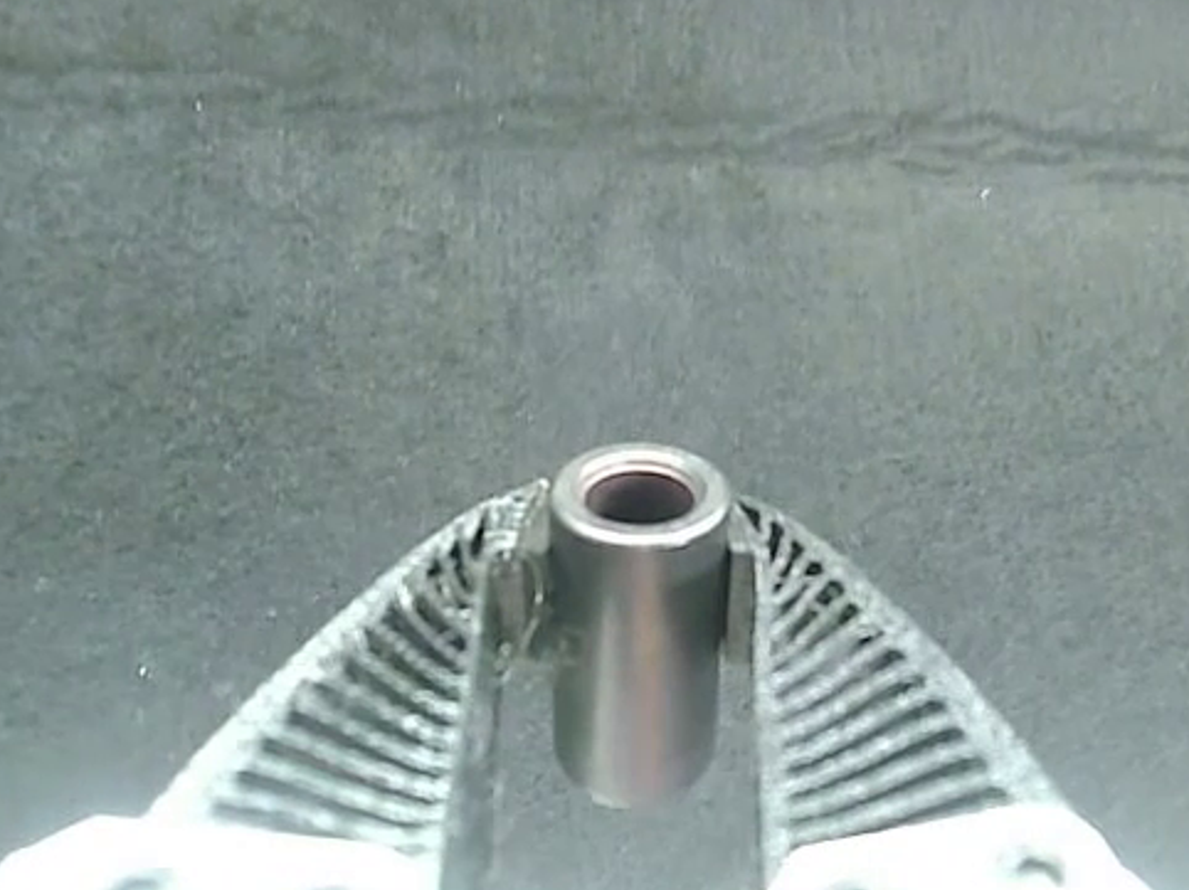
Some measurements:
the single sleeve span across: 0.8 inches.
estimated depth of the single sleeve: 4.9 inches.
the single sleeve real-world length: 1.7 inches.
